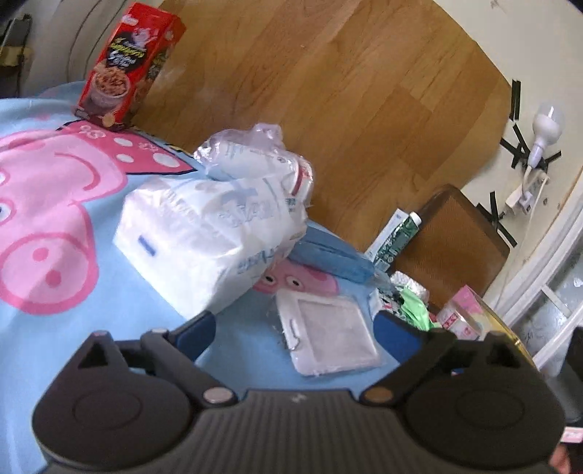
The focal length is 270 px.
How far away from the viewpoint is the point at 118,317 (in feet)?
0.395

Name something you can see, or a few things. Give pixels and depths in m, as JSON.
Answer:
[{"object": "pink-white box", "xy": [463, 313], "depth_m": 0.375}, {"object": "green cloth", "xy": [415, 309], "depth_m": 0.303}, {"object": "green carton", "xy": [397, 237], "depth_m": 0.491}, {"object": "red cereal box", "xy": [127, 69], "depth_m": 0.246}, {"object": "light blue cartoon blanket", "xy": [73, 321], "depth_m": 0.099}, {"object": "white flat case", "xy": [327, 335], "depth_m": 0.204}]

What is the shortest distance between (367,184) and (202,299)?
1.461 feet

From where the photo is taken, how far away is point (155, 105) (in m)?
0.408

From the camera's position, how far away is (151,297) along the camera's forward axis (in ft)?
0.475

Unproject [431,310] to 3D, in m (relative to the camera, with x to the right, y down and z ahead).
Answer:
(0.249, 0.110, 0.458)

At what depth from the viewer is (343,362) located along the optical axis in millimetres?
194

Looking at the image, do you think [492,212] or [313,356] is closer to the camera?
[313,356]

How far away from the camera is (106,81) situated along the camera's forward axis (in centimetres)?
24.2

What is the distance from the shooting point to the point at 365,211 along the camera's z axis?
0.538 m

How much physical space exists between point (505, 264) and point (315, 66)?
681 mm

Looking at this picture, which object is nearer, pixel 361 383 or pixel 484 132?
pixel 361 383

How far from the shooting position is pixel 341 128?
0.459 metres

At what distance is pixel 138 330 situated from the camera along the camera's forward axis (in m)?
0.123

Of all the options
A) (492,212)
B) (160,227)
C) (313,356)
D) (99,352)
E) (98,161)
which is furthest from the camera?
(492,212)

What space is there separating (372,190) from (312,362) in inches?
16.42

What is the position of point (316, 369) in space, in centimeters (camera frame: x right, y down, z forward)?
(1.2, 8.2, 17.6)

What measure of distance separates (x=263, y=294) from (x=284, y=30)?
0.455 m
